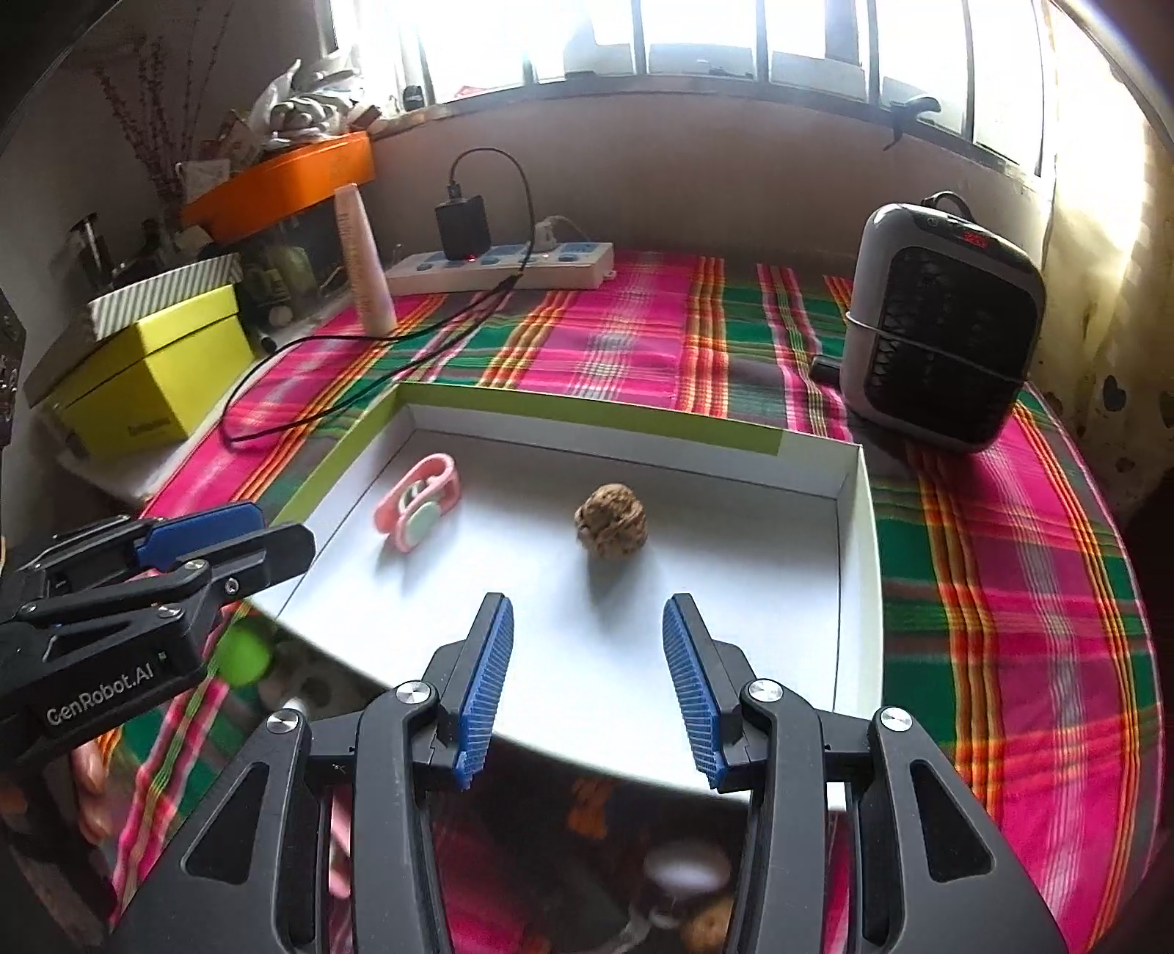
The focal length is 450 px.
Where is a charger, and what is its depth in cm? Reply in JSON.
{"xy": [462, 229], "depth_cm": 39.6}
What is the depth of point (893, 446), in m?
0.22
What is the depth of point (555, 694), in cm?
14.9
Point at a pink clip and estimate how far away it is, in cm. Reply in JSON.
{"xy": [417, 512], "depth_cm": 19.3}
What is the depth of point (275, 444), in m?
0.28
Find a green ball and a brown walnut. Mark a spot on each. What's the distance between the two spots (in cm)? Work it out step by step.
Green ball: at (246, 657), depth: about 13.2 cm
Brown walnut: at (611, 519), depth: about 16.8 cm
Difference across the image: about 15.2 cm
Depth difference = 16.8 - 13.2 = 3.6 cm
Total distance = sqrt(difference across the image^2 + depth difference^2) = sqrt(15.2^2 + 3.6^2) = 15.6 cm
